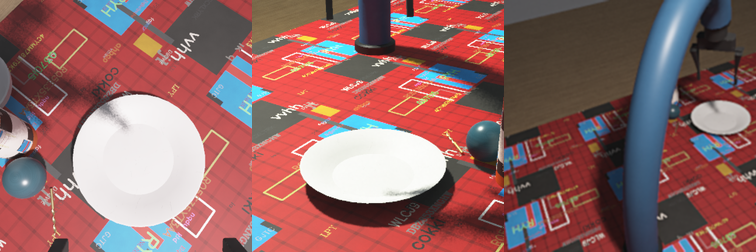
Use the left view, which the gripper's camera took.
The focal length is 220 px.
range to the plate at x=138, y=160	0.333 m
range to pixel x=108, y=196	0.314 m
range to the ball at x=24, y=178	0.280 m
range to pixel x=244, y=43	0.382 m
